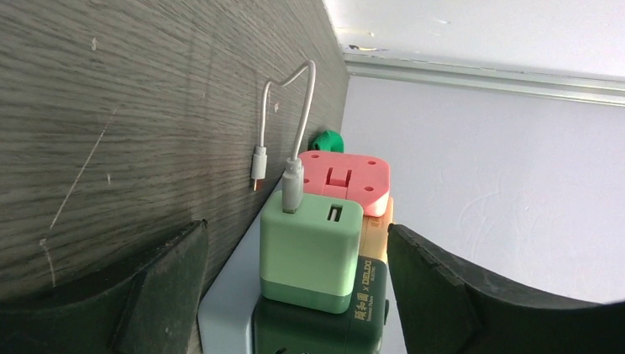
Now determine: the mint-green plug near (x=308, y=248) or point (x=170, y=169), which is farther from the camera?
A. the mint-green plug near (x=308, y=248) B. point (x=170, y=169)
A. the mint-green plug near (x=308, y=248)
what depth is the pink plug near (x=345, y=177) at
A. 23.3 cm B. 43.2 cm C. 12.6 cm D. 6.8 cm
A. 23.3 cm
What distance is the dark green socket near (x=320, y=345) from the camera at?
A. 31.7 cm B. 7.7 cm C. 15.7 cm
C. 15.7 cm
How do the orange block near (x=375, y=240) and point (x=585, y=263) compare, which is closer to the camera?
A. point (x=585, y=263) B. the orange block near (x=375, y=240)
B. the orange block near (x=375, y=240)
